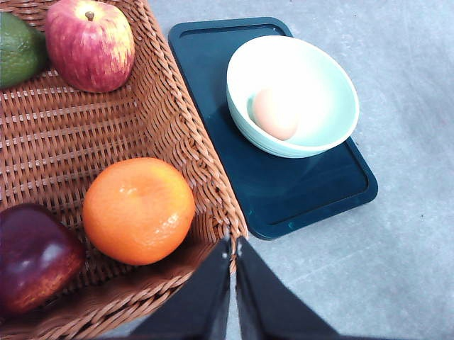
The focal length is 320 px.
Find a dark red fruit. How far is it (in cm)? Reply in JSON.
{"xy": [32, 258], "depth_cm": 18.7}
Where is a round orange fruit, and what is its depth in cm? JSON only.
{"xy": [138, 210], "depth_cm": 21.3}
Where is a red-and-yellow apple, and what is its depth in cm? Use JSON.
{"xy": [89, 44], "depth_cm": 25.3}
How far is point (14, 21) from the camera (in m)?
0.259
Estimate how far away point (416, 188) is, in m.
0.383
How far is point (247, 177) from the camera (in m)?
0.324
